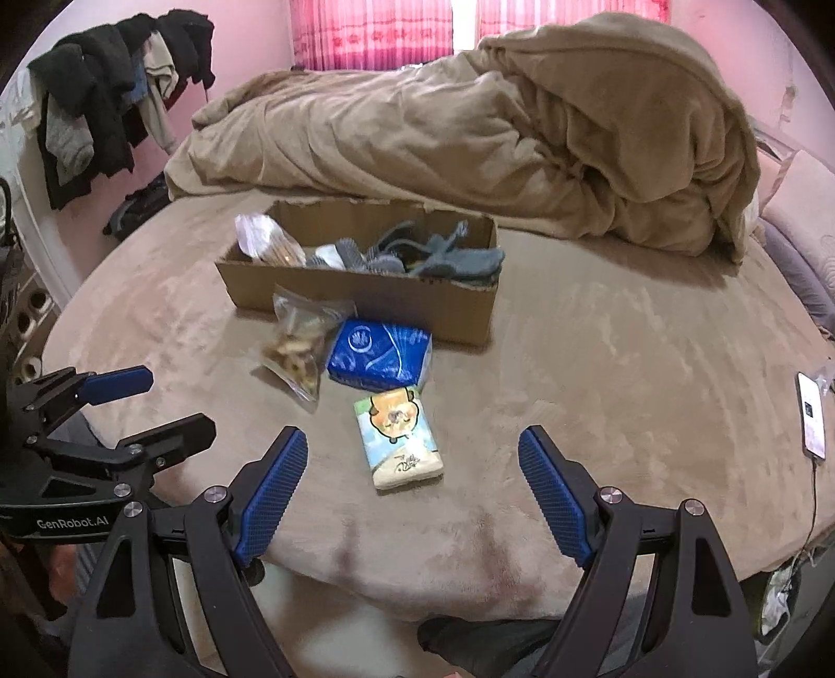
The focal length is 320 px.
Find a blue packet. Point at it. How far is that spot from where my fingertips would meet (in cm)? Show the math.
Where the fingertips would meet: pixel (414, 430), depth ≈ 12.9 cm
Blue packet: pixel (380, 354), depth ≈ 24.8 cm
Ahead = object depth - fingertip depth = 24.8 - 12.9 = 11.9 cm
Right of the fingertips ≈ -2.6 cm
Down from the fingertips ≈ -2.7 cm
Distance = sqrt(ahead^2 + right^2 + down^2) = sqrt(11.9^2 + (-2.6)^2 + (-2.7)^2) = 12.5 cm
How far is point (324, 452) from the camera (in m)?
0.222
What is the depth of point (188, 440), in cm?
11.9
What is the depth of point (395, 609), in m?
0.180
